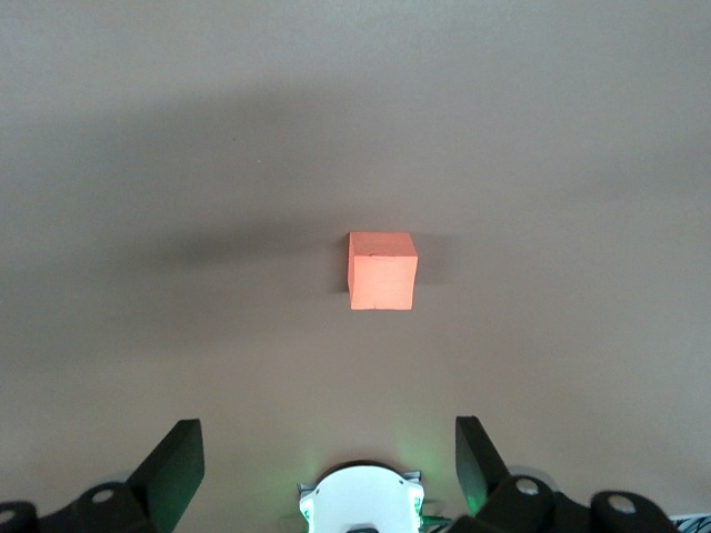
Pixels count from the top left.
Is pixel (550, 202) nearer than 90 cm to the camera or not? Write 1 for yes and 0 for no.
1

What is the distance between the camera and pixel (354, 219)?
44.4 cm

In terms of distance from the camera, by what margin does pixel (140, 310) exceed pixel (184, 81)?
11.1 cm

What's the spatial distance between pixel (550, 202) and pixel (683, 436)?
47.7 cm

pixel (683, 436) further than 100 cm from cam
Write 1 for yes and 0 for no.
0

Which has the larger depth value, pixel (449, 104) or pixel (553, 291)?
pixel (553, 291)

